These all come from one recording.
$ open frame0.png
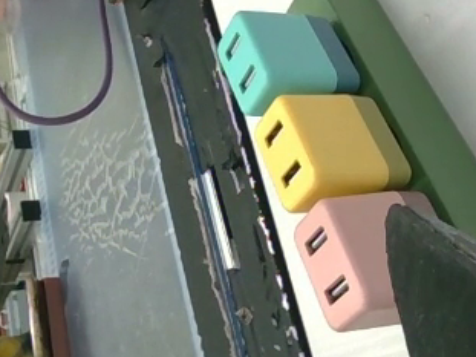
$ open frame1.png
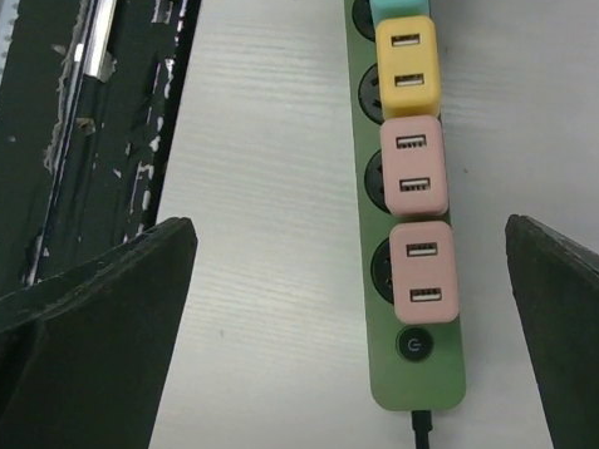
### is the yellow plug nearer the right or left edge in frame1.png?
right

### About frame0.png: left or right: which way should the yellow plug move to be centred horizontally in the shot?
left

